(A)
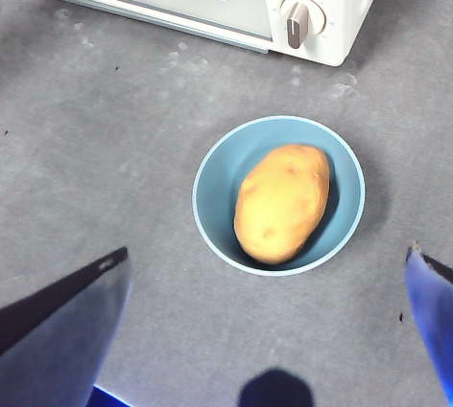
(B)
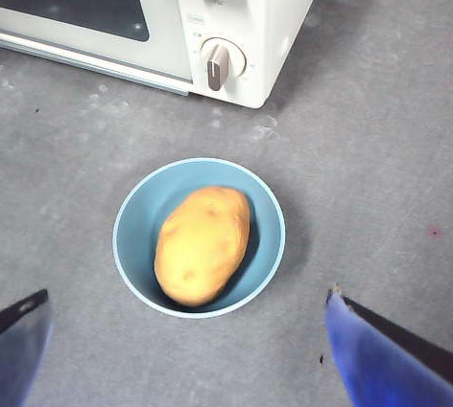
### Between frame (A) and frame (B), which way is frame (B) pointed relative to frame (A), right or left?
right

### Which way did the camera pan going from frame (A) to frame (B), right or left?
right

